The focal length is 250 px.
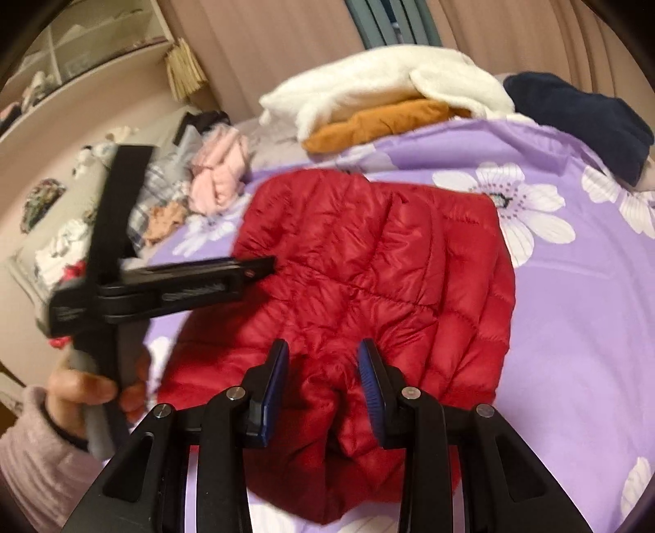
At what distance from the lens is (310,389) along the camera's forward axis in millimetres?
103

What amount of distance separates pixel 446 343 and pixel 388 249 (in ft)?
0.176

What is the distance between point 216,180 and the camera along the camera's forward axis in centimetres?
58.2

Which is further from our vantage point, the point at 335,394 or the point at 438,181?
the point at 438,181

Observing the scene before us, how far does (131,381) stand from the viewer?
114mm

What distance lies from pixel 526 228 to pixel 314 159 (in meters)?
0.424

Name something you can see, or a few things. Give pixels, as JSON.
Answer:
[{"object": "sleeve", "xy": [37, 463]}]

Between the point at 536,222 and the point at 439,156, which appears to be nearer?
the point at 536,222

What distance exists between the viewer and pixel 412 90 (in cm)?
35.8

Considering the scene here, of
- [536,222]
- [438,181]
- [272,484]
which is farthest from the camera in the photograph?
[438,181]

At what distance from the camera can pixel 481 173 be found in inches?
12.78

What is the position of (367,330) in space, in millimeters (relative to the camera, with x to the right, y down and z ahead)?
(19, 22, 117)

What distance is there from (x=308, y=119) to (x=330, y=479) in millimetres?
529

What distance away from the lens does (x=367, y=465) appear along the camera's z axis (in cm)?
8.7

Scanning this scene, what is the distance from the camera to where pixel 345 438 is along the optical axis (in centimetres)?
9.4

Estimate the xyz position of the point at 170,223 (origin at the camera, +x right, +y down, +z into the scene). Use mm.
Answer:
(-511, -192, 689)

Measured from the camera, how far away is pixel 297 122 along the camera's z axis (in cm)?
46.1

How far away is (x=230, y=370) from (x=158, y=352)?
265 mm
